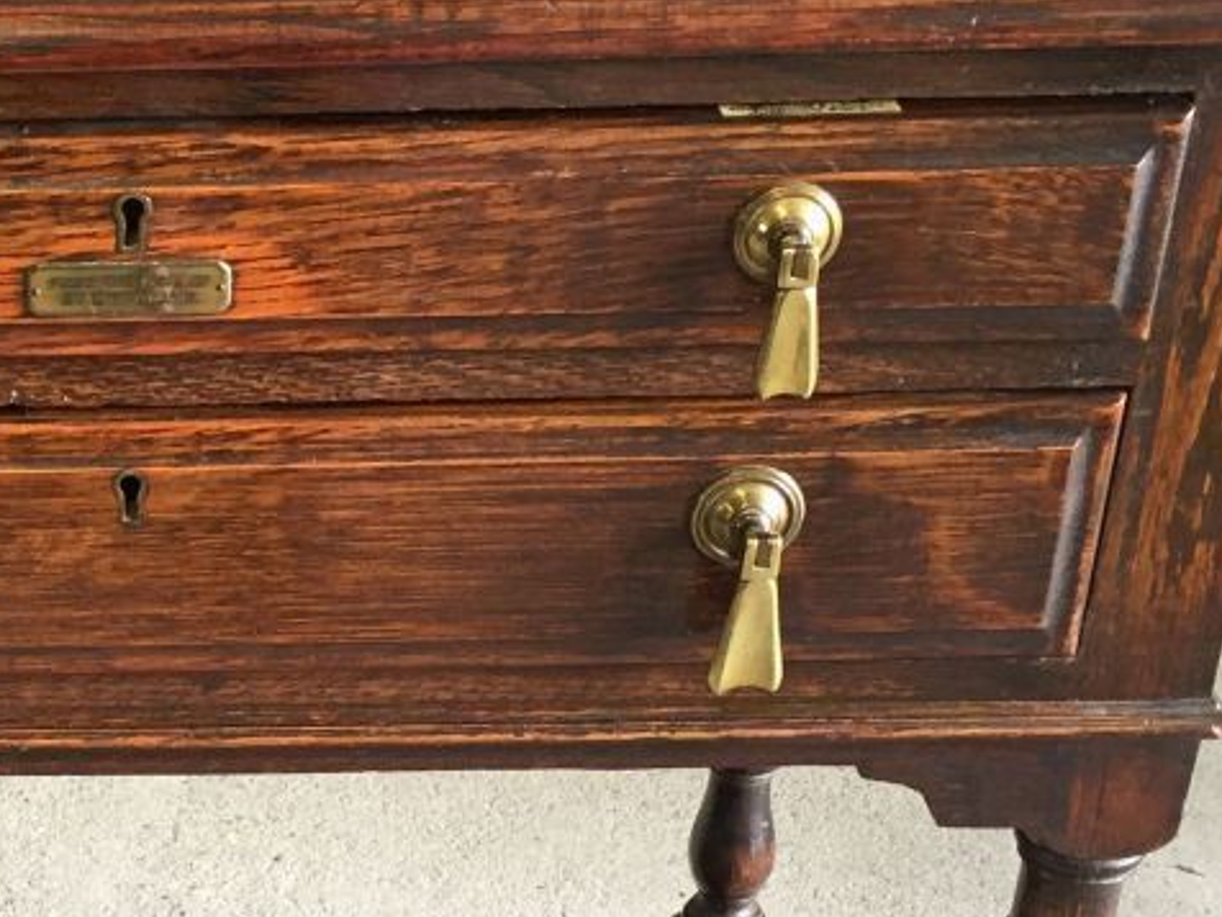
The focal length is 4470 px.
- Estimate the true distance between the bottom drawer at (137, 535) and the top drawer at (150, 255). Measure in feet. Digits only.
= 0.3
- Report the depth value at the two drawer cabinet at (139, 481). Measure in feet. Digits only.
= 4.1
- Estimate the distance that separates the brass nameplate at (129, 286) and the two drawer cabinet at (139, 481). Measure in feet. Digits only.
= 0.2
